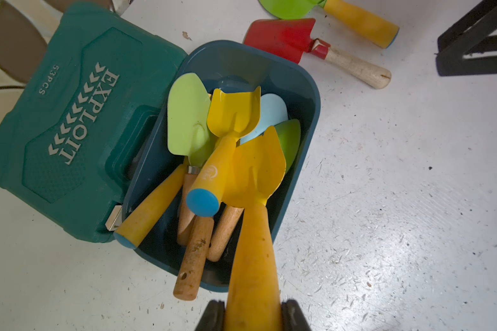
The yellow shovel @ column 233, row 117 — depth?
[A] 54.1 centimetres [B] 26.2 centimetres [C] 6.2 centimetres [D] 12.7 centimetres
[B]
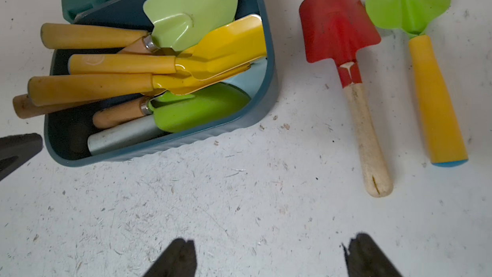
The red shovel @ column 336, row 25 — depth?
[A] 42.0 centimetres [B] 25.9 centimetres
[B]
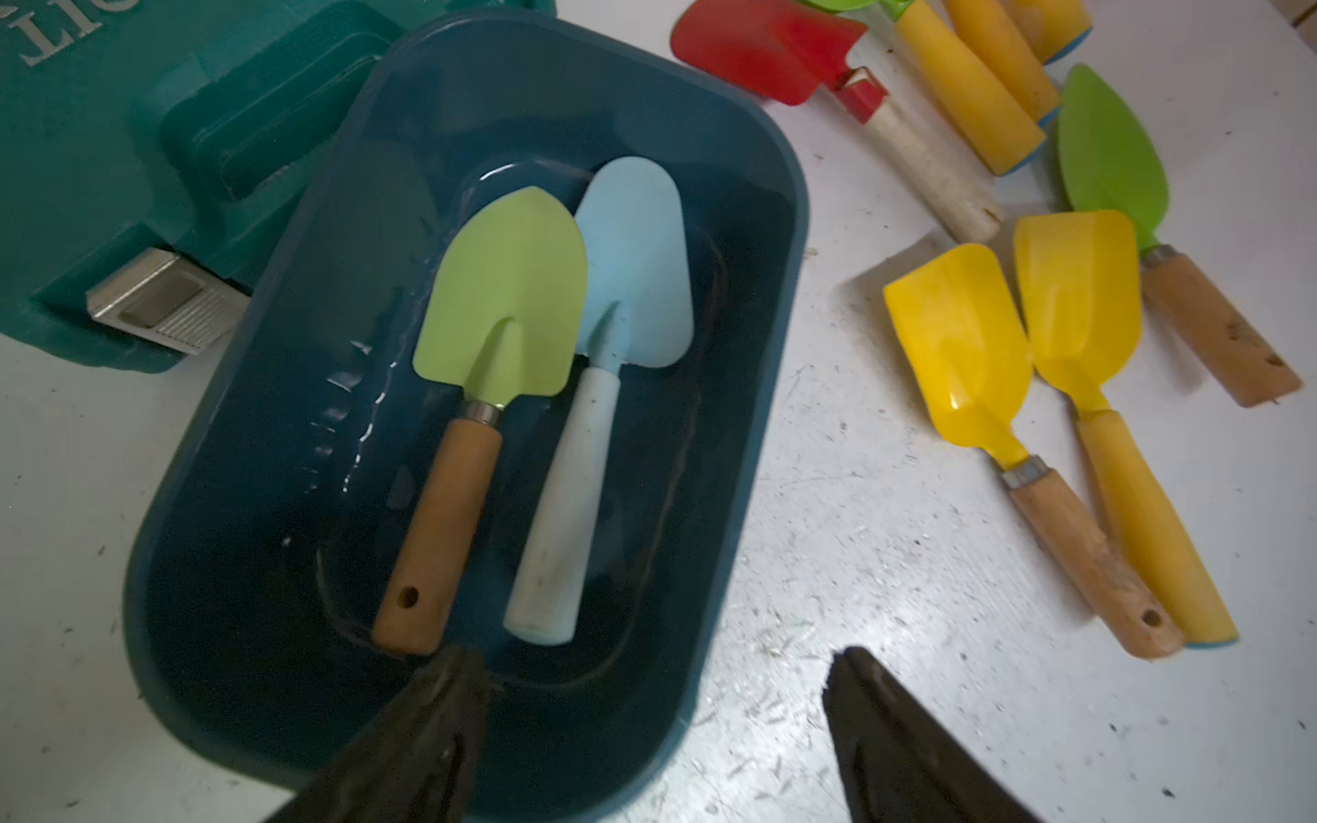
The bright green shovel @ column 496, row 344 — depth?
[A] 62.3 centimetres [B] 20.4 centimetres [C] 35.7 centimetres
[B]
